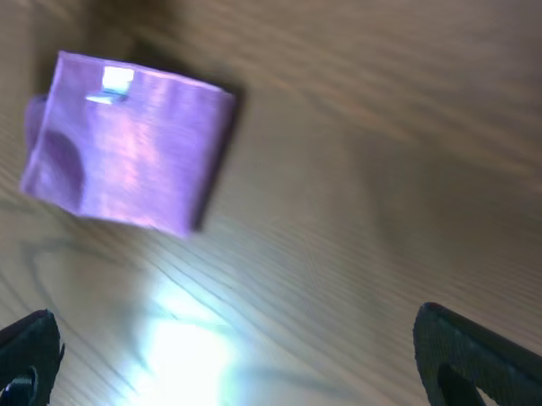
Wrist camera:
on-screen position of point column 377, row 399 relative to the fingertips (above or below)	below
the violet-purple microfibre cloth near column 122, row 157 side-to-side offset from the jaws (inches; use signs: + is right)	-3.2
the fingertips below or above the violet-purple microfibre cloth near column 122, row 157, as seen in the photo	below
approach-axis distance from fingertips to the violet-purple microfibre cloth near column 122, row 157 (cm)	19.5
